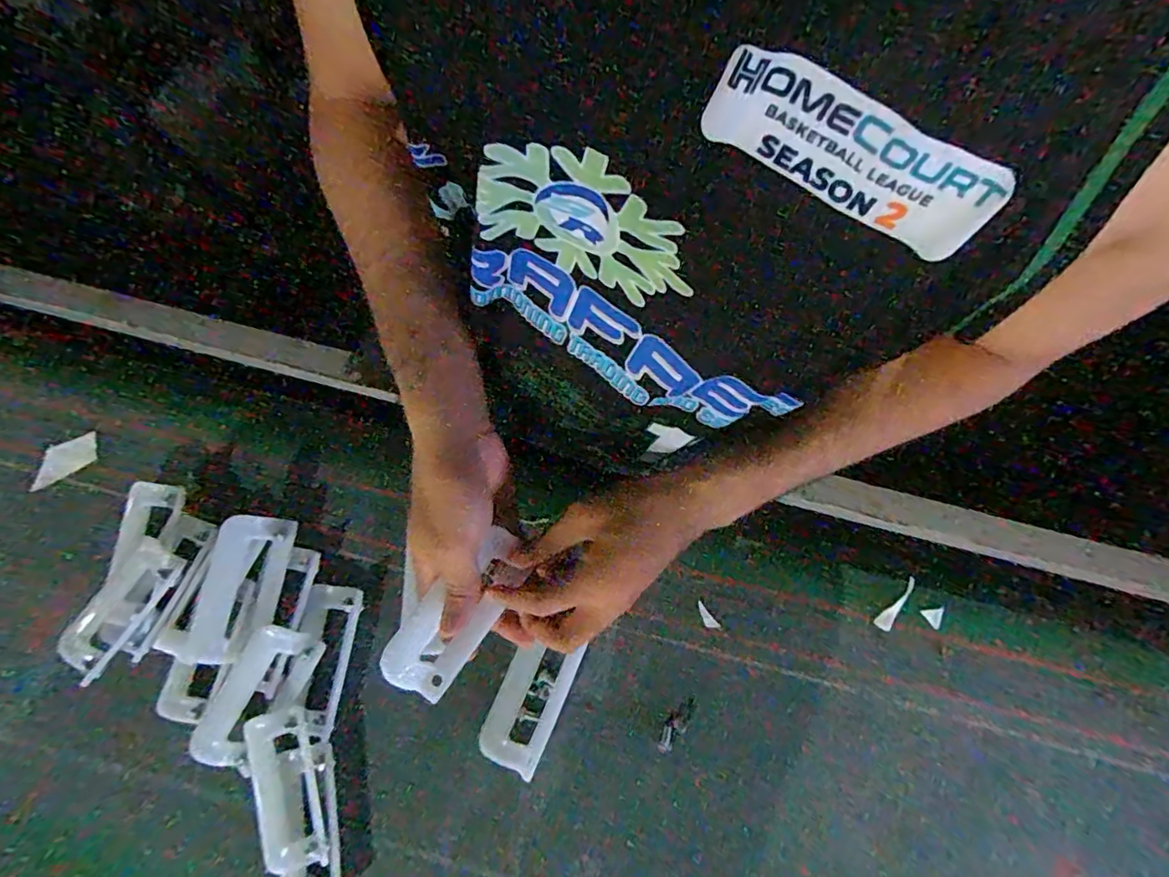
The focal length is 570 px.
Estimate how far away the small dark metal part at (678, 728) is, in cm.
49.6
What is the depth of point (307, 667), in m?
0.48
